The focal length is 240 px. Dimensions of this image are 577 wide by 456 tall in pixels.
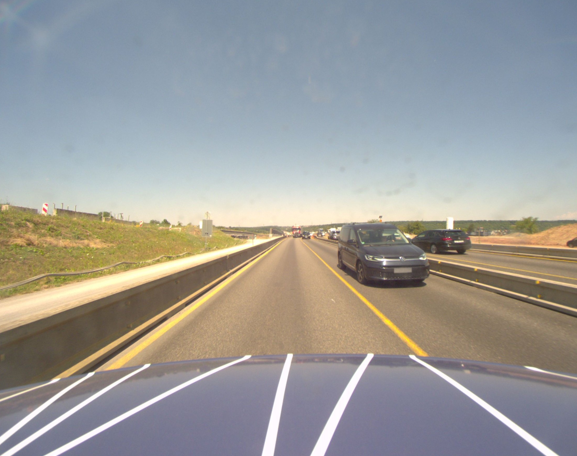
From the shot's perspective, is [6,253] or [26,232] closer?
[6,253]

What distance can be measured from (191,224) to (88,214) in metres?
39.6

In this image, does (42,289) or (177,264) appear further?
(177,264)

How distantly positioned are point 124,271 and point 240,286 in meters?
8.11

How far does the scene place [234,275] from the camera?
9.54 m

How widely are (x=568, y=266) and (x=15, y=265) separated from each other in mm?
23270

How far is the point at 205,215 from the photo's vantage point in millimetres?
27769

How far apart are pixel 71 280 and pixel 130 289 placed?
15.0 ft

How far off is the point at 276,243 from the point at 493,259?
25351 millimetres

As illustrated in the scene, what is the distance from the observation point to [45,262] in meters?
11.9

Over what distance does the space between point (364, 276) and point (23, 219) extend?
20358 millimetres

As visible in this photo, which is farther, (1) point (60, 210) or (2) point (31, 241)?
(1) point (60, 210)

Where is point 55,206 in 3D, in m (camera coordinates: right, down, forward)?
(-20.08, -1.80, 20.76)

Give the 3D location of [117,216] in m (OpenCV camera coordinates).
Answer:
(-18.56, -1.23, 26.09)

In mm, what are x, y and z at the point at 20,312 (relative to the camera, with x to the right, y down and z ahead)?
(-6466, 2034, 5728)

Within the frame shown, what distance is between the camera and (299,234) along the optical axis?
78365 mm

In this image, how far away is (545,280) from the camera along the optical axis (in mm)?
6952

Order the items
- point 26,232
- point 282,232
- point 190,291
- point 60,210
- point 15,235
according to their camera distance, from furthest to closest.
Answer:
point 282,232 → point 60,210 → point 26,232 → point 15,235 → point 190,291

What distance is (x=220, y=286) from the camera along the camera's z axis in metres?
7.67

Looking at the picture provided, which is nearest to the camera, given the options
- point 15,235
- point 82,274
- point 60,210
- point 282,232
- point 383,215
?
point 82,274

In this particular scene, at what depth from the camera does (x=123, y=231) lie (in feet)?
74.8

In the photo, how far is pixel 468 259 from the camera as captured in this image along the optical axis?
39.5ft

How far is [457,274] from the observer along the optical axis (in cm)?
662
